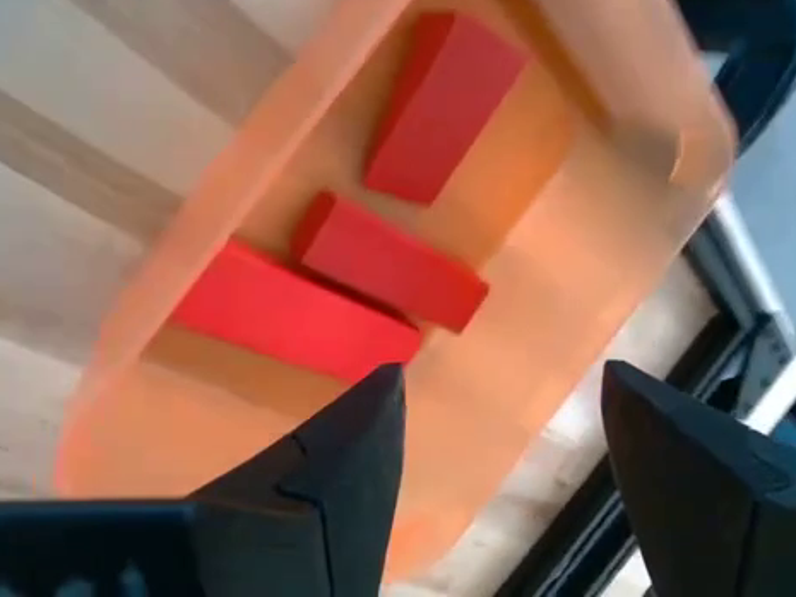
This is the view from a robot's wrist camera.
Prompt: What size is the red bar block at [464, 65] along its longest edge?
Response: 61mm

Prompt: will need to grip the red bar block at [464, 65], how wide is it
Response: 33mm

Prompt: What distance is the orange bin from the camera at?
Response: 235mm

